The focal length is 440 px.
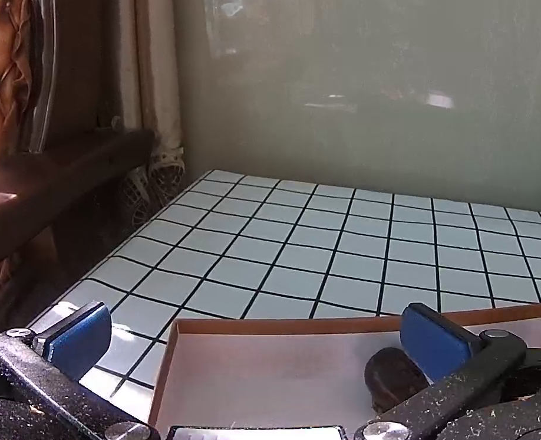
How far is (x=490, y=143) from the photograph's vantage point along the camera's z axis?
48.8cm

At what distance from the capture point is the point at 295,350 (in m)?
0.242

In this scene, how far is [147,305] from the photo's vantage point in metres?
0.322

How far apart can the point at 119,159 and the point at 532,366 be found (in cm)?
47.1

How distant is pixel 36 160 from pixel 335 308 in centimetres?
32.3

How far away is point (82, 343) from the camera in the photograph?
0.362 feet

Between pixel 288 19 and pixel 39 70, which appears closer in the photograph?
pixel 39 70

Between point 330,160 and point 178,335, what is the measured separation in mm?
379

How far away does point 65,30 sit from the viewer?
1.376ft

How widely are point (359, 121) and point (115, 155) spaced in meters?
0.295

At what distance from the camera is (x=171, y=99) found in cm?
56.3

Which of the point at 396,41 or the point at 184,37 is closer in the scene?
the point at 396,41

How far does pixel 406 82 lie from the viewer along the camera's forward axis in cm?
49.4

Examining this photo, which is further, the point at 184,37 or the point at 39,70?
the point at 184,37

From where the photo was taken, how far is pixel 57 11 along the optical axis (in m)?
0.400

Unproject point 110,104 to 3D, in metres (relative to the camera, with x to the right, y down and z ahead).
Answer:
(-0.213, -0.153, 0.547)

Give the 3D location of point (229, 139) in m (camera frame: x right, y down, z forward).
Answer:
(-0.056, -0.109, 0.594)
